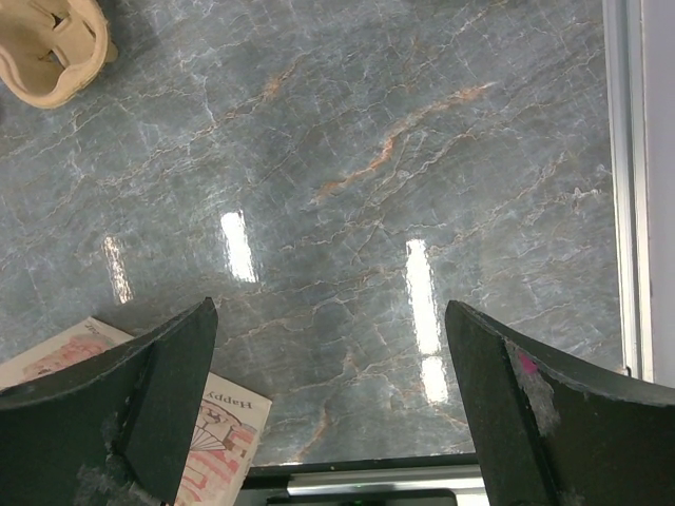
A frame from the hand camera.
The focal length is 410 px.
(1) Checking: how far is the spot at x=591, y=294 from my camera right now?
Solution: 35.5 cm.
(2) Which sits closer to the camera, the spot at x=299, y=46 or the spot at x=26, y=392, in this frame?
Solution: The spot at x=26, y=392.
(3) From where the camera sits, does the spot at x=95, y=397 lie nearer than the spot at x=184, y=171?
Solution: Yep.
(4) Which one is less deep in the scene, the spot at x=96, y=138 or the spot at x=548, y=59?
Solution: The spot at x=548, y=59.
(5) I want to know how far the spot at x=95, y=397 is from the spot at x=548, y=59.
Solution: 37.5 cm.
